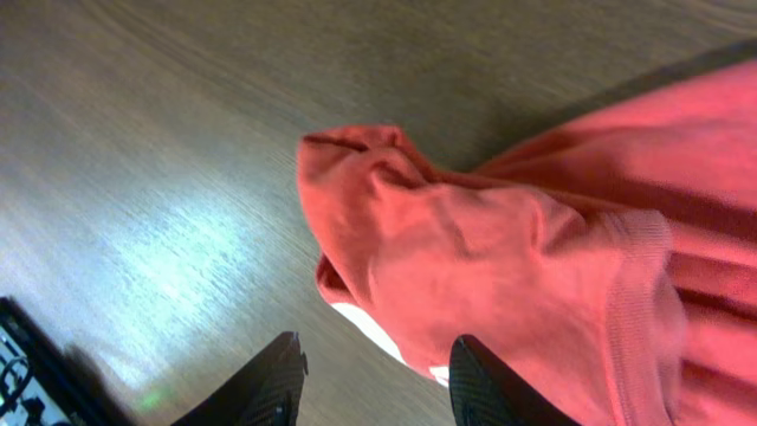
Left/right offset of the fabric at pixel (571,253) with respect to the end effector?
Answer:
The horizontal offset in the image from the tool tip to the fabric at pixel (571,253) is 7.9 centimetres to the right.
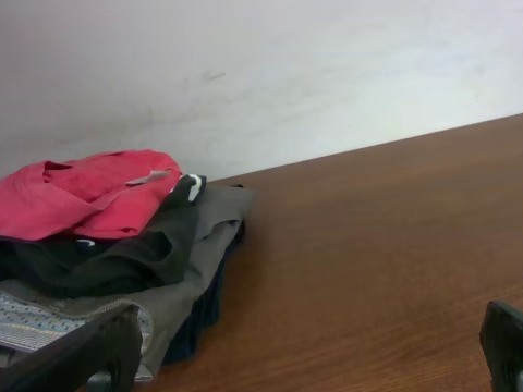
Left/right offset of the grey garment at pixel (227,201) with respect to the end effector?
Answer:
The horizontal offset in the image from the tool tip to the grey garment at pixel (227,201) is 9.8 centimetres to the left.
